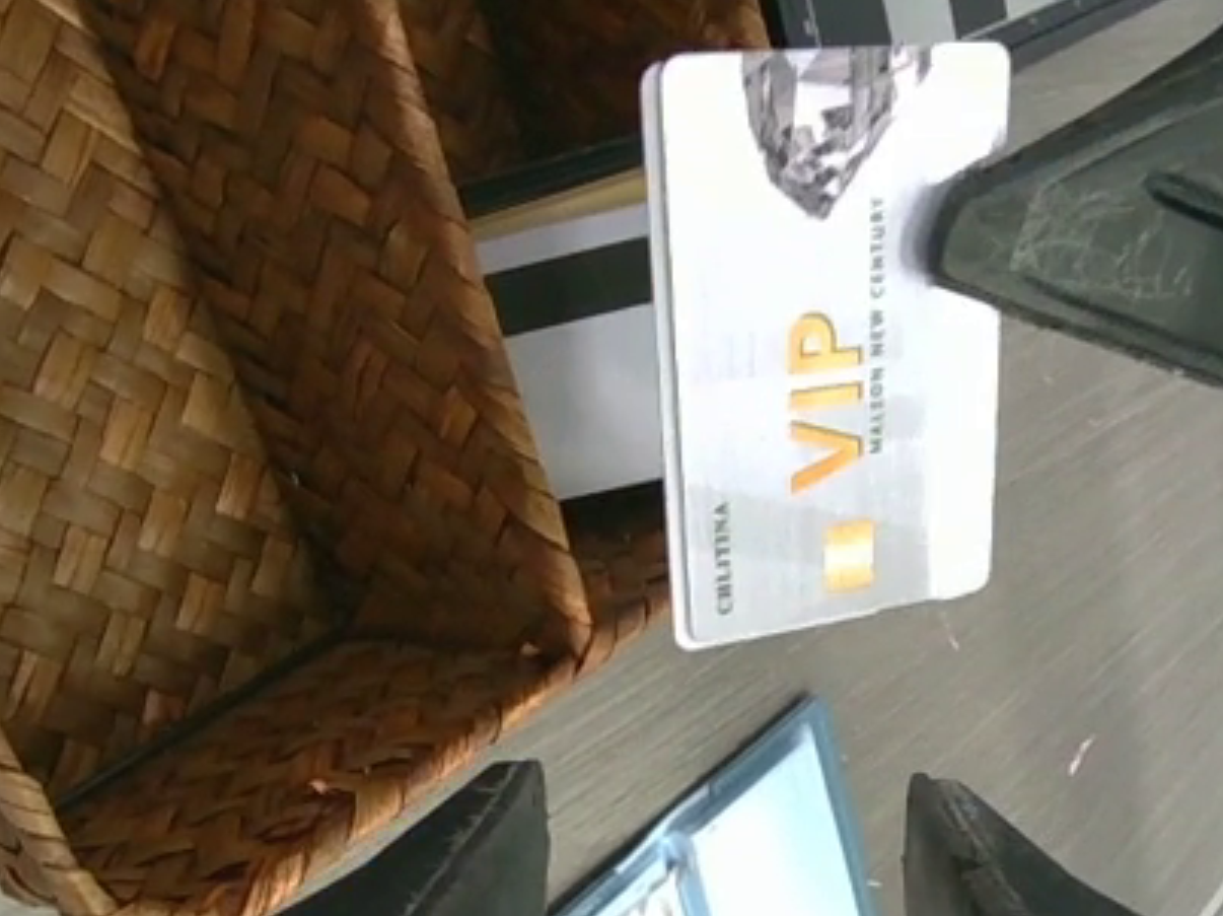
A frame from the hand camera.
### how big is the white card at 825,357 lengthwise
0.085 meters

